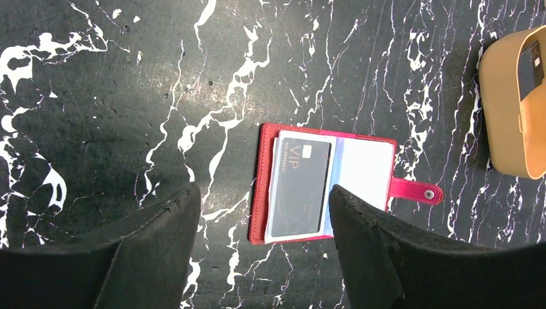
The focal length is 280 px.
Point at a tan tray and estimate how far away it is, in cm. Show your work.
Location: (514, 116)
Edge pixels: (512, 33), (512, 174)
Apparent size = 174 - 33 = 141 px
True size: about 17.7 cm
Distance from the camera = focal length * true size / apparent size = 280 * 17.7 / 141 = 35.1 cm
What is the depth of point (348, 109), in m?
0.267
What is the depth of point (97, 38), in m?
0.175
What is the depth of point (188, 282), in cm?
22.1
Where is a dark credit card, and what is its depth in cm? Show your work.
Location: (304, 159)
Edge pixels: (295, 234), (305, 140)
Apparent size = sqrt((305 - 295)^2 + (234 - 140)^2) = 95 px
True size: about 8.4 cm
Distance from the camera = focal length * true size / apparent size = 280 * 8.4 / 95 = 24.8 cm
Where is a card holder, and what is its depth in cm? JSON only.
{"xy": [378, 187], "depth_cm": 28.6}
